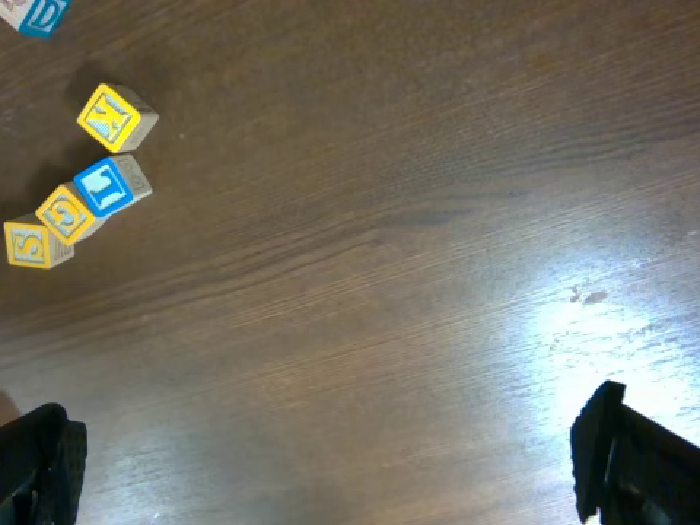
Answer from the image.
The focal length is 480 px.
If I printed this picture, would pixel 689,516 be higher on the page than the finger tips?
no
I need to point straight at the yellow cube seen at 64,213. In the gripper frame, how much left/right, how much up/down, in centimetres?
left: 15.8 / down: 2.8
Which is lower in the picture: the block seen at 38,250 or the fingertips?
the fingertips
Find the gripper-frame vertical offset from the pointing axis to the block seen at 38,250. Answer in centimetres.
down: 5.4
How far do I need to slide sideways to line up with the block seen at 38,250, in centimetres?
left: 18.1
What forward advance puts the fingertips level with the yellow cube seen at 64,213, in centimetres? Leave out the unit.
21.9
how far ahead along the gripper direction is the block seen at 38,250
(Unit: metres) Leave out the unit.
0.218
